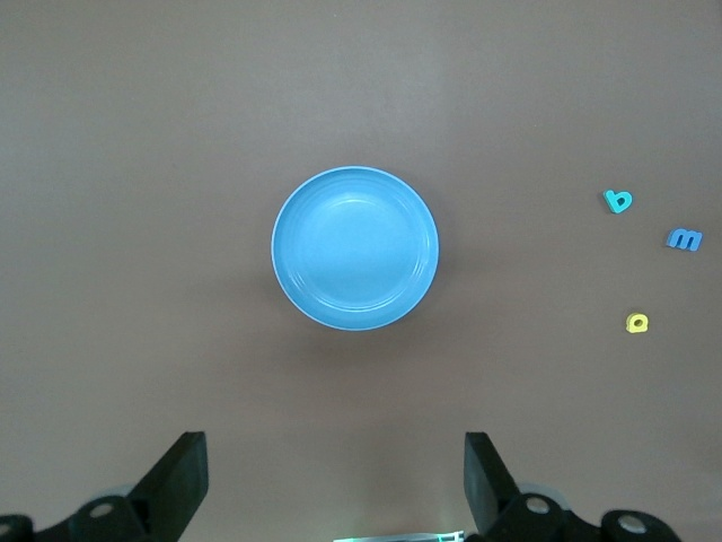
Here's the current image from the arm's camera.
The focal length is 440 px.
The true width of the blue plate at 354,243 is 19.5 centimeters.
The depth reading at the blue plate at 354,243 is 53.5 centimeters.
